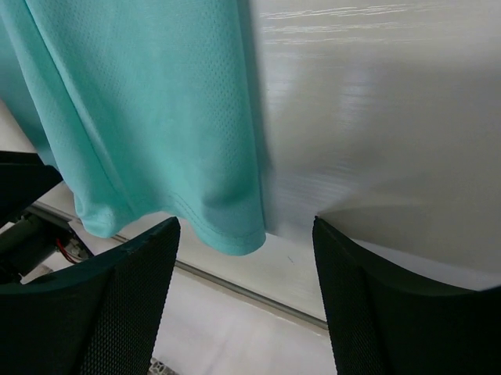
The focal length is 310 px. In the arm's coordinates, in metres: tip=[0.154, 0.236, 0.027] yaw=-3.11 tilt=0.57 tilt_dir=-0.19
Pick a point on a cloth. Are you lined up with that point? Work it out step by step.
Cloth: pixel (136, 82)
Spot straight below the gripper: (258, 209)
Offset right in the picture ≈ -0.068 m
Offset up in the picture ≈ 0.052 m
Picture right, in the arm's axes = (cos(yaw), sin(yaw)) = (cos(-3.11), sin(-3.11)) = (-1.000, -0.032)
Picture up, in the arm's axes = (-sin(yaw), cos(yaw)) = (0.032, -1.000)
Move = offset right × picture right + offset up × picture up = -0.068 × (-1.000, -0.032) + 0.052 × (0.032, -1.000) = (0.070, -0.050) m
Goal = tip + move = (0.154, 0.236) + (0.070, -0.050) = (0.224, 0.186) m
Distance to move = √(0.070² + (-0.050)²) = 0.086 m
Lined up (within 0.02 m)? 0.086 ≥ 0.02, so no
